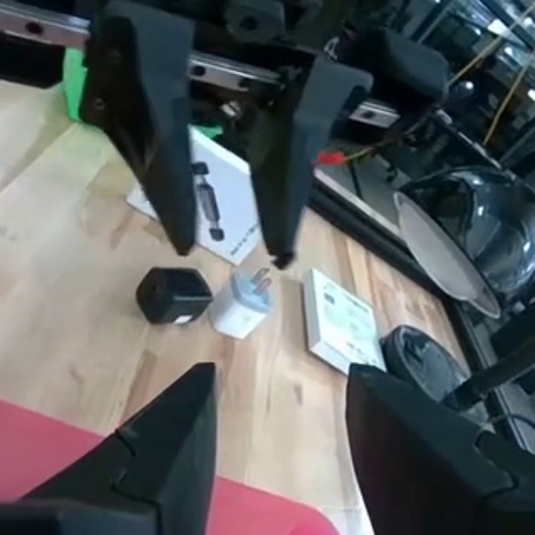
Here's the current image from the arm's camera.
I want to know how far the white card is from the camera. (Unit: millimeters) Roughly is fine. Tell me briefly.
Approximately 511 millimeters.
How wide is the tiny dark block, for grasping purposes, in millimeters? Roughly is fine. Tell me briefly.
roughly 51 millimeters
